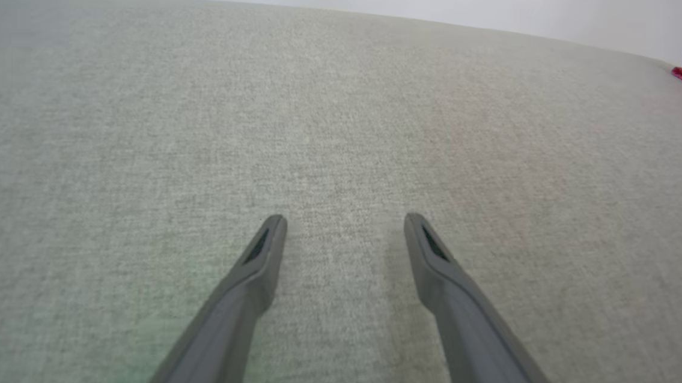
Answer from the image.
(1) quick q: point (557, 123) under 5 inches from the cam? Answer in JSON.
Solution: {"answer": false}
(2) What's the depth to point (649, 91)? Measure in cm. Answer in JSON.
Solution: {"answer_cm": 25.7}
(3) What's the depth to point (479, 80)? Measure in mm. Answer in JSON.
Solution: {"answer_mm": 202}
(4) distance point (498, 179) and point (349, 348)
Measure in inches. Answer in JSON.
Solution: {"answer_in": 4.1}
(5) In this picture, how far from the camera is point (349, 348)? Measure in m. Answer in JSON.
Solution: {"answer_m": 0.085}
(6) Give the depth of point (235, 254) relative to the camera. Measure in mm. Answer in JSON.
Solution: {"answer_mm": 96}
